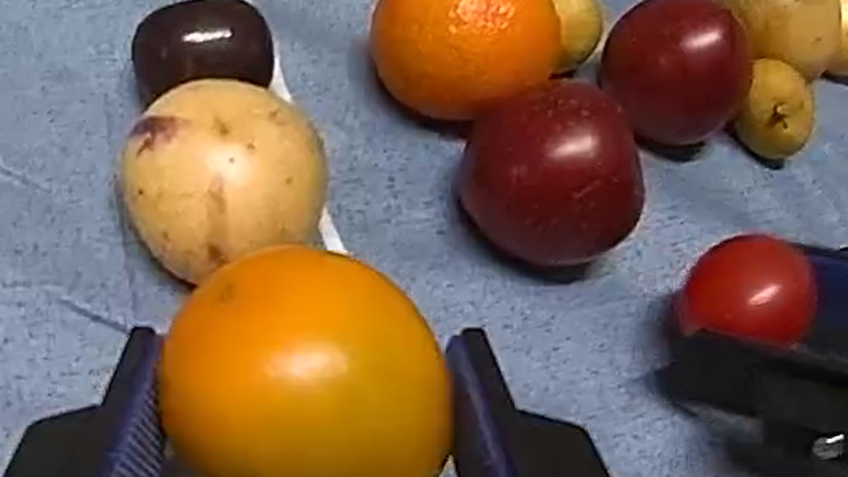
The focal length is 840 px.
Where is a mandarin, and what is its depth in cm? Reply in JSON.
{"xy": [465, 36], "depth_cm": 17.9}
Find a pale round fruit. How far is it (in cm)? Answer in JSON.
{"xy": [222, 178], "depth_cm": 14.9}
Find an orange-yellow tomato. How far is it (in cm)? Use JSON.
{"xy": [304, 380], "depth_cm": 9.8}
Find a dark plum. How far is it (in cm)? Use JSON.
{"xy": [200, 47], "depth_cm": 17.8}
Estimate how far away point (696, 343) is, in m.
0.15
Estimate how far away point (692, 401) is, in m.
0.16
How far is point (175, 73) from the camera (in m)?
0.18
